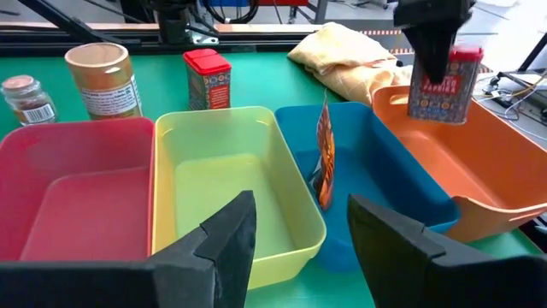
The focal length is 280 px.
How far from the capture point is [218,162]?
34.7cm

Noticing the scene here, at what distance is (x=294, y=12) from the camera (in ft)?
9.244

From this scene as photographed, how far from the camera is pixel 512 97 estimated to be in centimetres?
239.7

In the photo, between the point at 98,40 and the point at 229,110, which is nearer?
the point at 229,110

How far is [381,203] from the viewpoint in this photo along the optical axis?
0.323m

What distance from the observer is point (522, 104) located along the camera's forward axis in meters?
2.386

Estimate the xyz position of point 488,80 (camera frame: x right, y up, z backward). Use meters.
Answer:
(2.042, 0.724, -2.670)

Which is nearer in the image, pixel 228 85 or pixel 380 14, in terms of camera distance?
pixel 228 85

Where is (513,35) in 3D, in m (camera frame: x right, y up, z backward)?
(3.026, 1.539, -3.551)

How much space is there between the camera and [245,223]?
0.086m

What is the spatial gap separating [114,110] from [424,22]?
0.319 m

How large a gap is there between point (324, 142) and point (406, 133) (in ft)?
0.856

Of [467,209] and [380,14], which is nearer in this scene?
[467,209]

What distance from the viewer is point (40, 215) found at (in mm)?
271

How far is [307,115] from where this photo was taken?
34.6cm

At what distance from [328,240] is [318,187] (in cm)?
5.0

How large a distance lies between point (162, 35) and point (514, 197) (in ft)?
2.043

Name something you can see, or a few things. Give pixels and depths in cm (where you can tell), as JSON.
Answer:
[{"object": "paprika tin", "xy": [438, 85]}, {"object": "dark packet", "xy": [325, 162], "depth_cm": 22.4}, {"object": "blue tray", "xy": [402, 183], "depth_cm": 30.5}]
